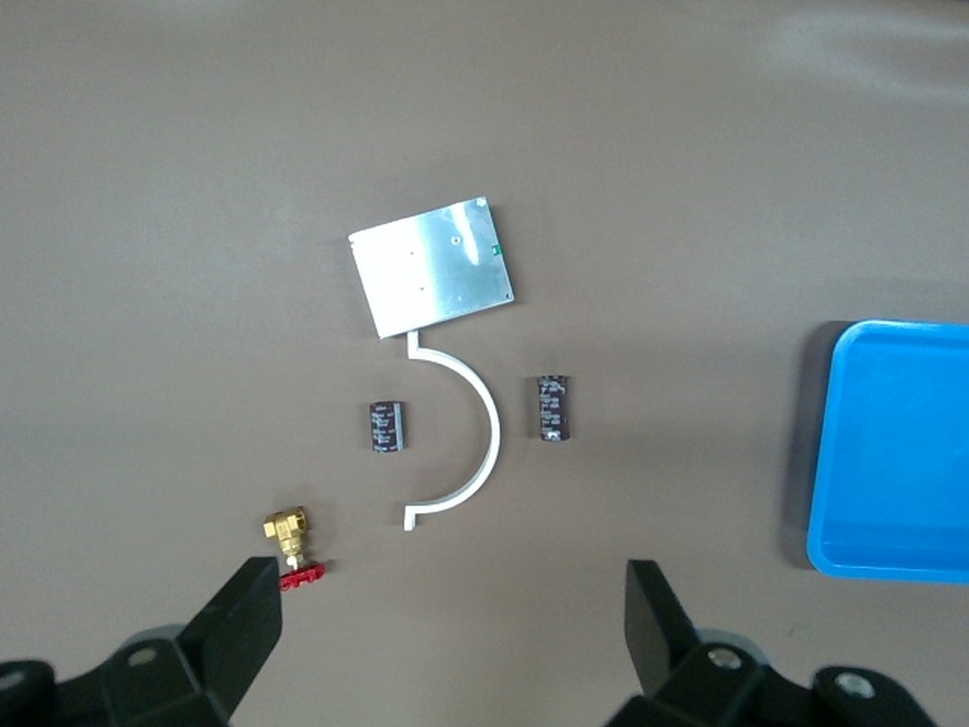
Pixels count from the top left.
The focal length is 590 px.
sideways offset the white curved bracket vs gripper
Answer:
Left: 5.5 cm.
Is the separation between the silver metal plate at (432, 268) and the tool tip below 58 cm?
Answer:
Yes.
What is the remaining forward travel for the fingers to reach the white curved bracket?
Answer:
40.2 cm.
Up-down offset from the TCP line to the white curved bracket, per the wrist camera?
Answer:
Up: 4.1 cm.
